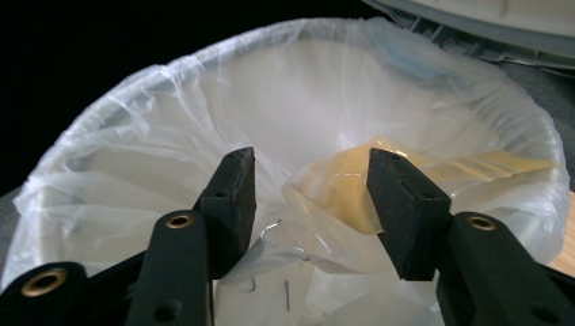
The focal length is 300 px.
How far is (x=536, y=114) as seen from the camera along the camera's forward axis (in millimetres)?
118

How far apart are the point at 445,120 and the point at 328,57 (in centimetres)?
8.9

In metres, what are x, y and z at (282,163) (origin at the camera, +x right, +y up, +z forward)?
(-0.003, -0.001, 0.227)

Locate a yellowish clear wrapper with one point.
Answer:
[339, 190]

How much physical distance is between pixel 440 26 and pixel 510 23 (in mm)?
36

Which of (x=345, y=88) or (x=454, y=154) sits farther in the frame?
(x=345, y=88)

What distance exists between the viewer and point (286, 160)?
228 millimetres

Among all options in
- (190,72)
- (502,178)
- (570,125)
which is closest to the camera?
(502,178)

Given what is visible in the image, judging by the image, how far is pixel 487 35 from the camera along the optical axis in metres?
0.13

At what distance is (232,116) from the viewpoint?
0.20m

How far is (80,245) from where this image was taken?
0.12 meters

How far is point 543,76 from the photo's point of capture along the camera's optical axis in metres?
1.46

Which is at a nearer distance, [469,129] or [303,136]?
[469,129]

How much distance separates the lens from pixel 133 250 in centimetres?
14.2

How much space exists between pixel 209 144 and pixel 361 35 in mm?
121

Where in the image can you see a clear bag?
(137, 155)

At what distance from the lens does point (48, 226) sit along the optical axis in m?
0.11

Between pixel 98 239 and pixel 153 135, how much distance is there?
67 millimetres

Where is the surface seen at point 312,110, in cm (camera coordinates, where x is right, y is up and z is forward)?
(1.9, 3.9, 22.5)
